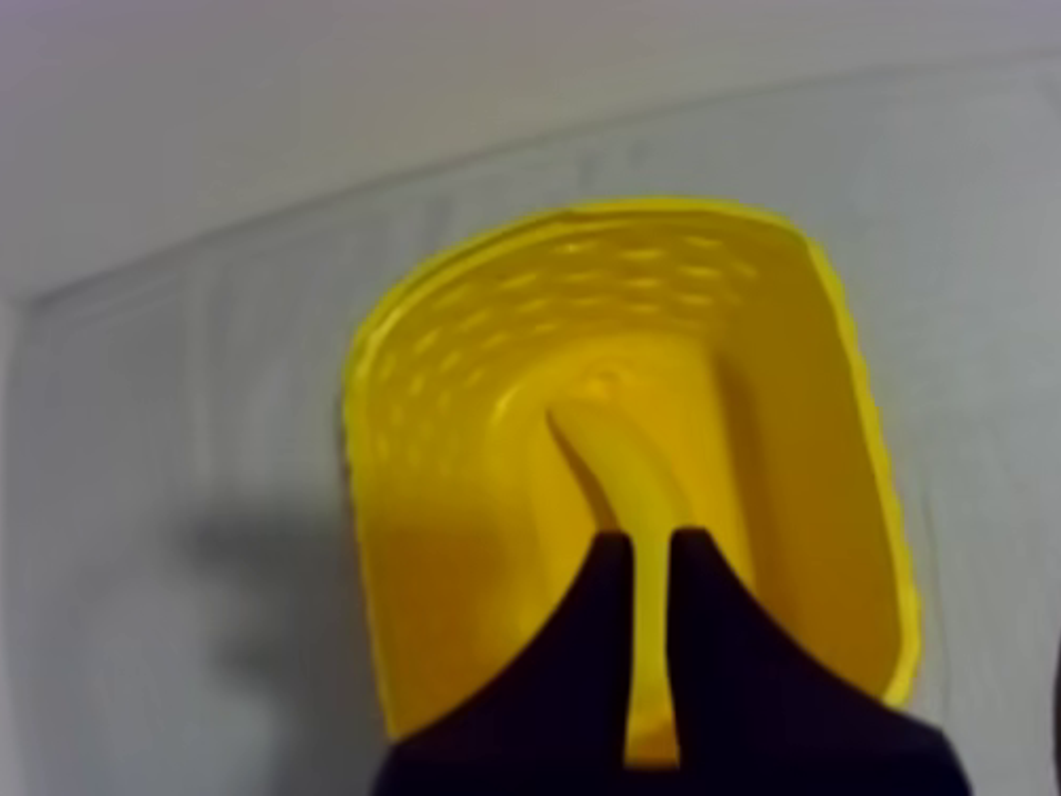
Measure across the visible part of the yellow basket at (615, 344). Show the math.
Actual span ≈ 18.9 cm
Edges: (359, 536), (878, 433)
Span in the image = √((878 - 359)² + (536 - 433)²) = 529 px
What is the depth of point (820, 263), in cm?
29.6
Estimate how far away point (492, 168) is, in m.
0.46
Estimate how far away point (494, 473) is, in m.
0.39
